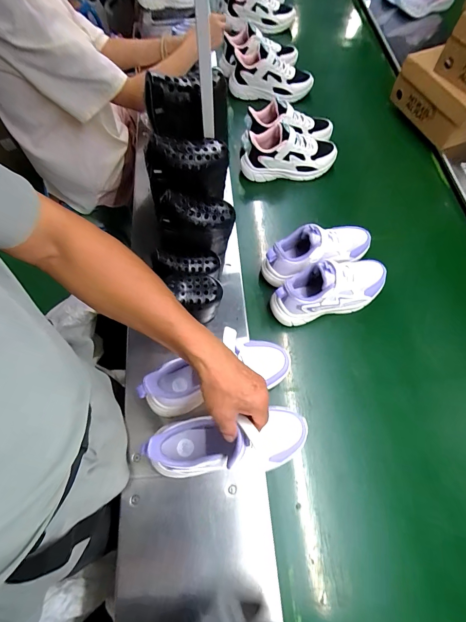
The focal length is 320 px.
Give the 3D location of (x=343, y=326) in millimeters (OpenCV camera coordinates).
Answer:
(228, 33, 658)

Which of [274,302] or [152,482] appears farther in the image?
[274,302]

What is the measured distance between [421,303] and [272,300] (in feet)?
1.130

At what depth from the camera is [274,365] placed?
0.551 meters

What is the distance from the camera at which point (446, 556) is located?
0.498 meters

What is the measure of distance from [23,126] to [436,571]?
4.208 ft

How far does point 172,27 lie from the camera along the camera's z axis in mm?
1081

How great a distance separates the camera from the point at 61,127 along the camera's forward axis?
836mm

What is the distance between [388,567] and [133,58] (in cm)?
145.3

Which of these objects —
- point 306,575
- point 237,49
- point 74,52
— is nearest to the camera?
point 306,575

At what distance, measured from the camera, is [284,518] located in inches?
20.13

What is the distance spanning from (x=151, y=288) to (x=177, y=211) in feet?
0.849

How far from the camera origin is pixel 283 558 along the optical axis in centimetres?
49.3

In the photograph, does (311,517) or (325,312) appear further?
(325,312)

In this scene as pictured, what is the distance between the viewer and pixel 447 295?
2.362 feet

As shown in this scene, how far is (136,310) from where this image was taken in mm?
358

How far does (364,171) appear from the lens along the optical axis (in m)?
0.868

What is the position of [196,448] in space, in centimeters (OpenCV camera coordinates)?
(-5.9, 21.9, 51.1)

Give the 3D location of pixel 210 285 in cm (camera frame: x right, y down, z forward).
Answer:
(-3.8, -4.3, 53.6)

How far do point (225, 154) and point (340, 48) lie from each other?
116.3cm

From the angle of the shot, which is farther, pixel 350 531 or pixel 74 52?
pixel 74 52

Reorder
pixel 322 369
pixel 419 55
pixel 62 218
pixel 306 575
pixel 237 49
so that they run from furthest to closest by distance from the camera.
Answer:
pixel 237 49 > pixel 419 55 > pixel 322 369 > pixel 306 575 > pixel 62 218

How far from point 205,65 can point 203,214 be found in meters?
0.224
